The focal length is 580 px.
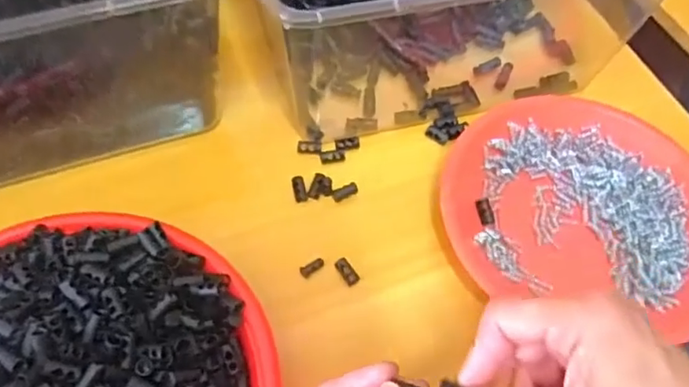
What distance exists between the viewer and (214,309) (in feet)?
1.14

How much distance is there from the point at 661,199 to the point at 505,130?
0.391ft

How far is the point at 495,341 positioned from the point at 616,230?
195 mm

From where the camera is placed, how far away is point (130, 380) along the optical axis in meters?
0.31

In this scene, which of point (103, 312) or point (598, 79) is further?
point (598, 79)

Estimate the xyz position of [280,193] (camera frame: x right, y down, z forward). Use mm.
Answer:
(-46, 0, 415)

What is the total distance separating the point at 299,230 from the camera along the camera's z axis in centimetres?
40.0

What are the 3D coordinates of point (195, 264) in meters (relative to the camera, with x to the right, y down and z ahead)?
(-0.091, 0.044, 0.354)

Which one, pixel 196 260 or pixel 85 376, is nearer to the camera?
pixel 85 376

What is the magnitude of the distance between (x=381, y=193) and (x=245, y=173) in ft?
0.33

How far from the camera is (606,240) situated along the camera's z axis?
1.322 ft

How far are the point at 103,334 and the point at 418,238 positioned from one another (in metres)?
0.21

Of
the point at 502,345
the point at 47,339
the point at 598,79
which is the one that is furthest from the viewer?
the point at 598,79

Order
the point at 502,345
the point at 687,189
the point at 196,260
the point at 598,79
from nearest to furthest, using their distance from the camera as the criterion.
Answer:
1. the point at 502,345
2. the point at 196,260
3. the point at 687,189
4. the point at 598,79

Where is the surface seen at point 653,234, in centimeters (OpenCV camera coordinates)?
(21.4, 2.9, 39.9)

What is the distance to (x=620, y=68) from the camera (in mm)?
475

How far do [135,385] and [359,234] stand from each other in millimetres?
171

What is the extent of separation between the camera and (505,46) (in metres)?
0.50

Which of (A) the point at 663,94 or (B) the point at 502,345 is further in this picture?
(A) the point at 663,94

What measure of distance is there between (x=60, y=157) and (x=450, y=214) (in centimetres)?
26.8

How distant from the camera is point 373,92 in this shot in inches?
18.38

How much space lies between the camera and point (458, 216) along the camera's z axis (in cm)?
39.0

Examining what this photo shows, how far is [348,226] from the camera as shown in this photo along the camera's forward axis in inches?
15.93
